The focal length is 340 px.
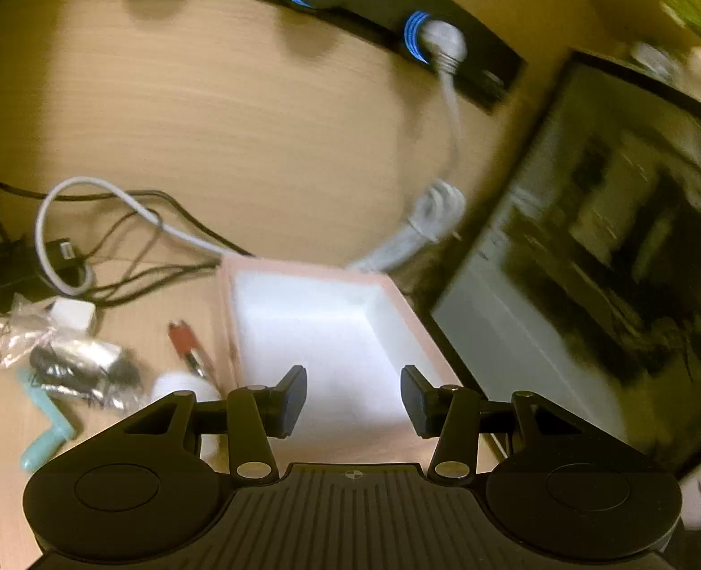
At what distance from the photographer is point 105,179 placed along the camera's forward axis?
257mm

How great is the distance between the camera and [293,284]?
360 mm

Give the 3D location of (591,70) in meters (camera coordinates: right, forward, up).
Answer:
(0.258, 0.239, 0.232)

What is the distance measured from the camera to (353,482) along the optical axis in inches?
2.25

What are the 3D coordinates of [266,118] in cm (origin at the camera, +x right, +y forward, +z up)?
(-8.0, 29.2, 15.9)

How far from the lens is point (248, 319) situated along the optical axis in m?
0.34

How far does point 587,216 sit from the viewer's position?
0.892ft

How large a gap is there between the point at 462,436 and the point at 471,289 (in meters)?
0.34

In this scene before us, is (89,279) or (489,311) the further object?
(489,311)

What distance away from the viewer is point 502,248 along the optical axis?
1.389 ft

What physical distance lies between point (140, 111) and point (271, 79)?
12.5 centimetres

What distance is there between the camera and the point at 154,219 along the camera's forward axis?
0.933 feet

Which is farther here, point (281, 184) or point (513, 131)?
point (513, 131)

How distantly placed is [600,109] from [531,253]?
0.20m

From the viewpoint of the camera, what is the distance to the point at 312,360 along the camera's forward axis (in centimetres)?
34.2

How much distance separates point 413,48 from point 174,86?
22.3 centimetres

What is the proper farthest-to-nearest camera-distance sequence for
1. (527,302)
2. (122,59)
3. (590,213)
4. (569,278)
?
(527,302) → (569,278) → (590,213) → (122,59)

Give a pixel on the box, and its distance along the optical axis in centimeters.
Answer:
[387,291], 40.1 centimeters
